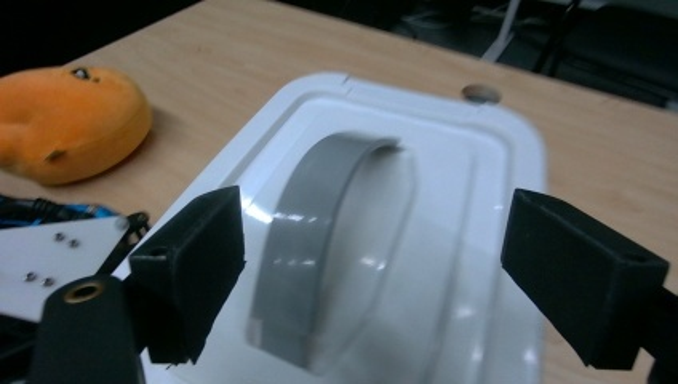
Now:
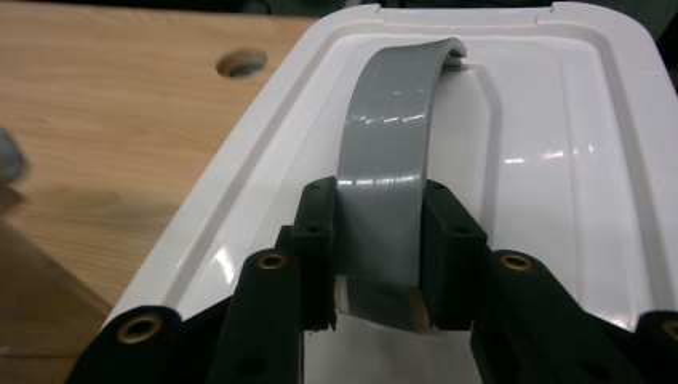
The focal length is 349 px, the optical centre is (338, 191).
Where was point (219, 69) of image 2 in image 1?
[464, 95]
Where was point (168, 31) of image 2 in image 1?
[420, 56]
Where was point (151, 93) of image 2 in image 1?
hidden
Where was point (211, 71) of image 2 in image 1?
[459, 95]
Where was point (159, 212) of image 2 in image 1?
hidden
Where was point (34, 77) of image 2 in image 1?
[331, 68]
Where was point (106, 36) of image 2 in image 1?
[374, 49]
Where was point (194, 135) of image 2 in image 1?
hidden
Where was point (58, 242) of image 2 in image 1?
hidden
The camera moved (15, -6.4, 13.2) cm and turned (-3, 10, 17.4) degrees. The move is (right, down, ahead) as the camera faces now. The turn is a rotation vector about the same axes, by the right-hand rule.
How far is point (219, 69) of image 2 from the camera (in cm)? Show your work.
In image 1: (464, 95)
Lens distortion: small
With the camera's turn undone = (464, 95) rotated by (3, -10, -17.4) degrees = (365, 56)
Parallax in x = 365 - 219 = 146 px
Pixels from centre = 365 - 338 = 27 px
Depth = (focal length · move right - pixels from centre · move ahead) / parallax = (349 · 15 - 27 · 13.2) / 146 = (5235 - 356.4) / 146 = 4878.6 / 146 = 33.4 cm
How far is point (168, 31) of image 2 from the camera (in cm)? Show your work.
In image 1: (420, 56)
Lens distortion: small
With the camera's turn undone = (420, 56) rotated by (3, -10, -17.4) degrees = (313, 28)
Parallax in x = 313 - 168 = 145 px
Pixels from centre = 313 - 338 = -25 px
Depth = (focal length · move right - pixels from centre · move ahead) / parallax = (349 · 15 - (-25) · 13.2) / 145 = (5235 - (-330)) / 145 = 5565 / 145 = 38.4 cm
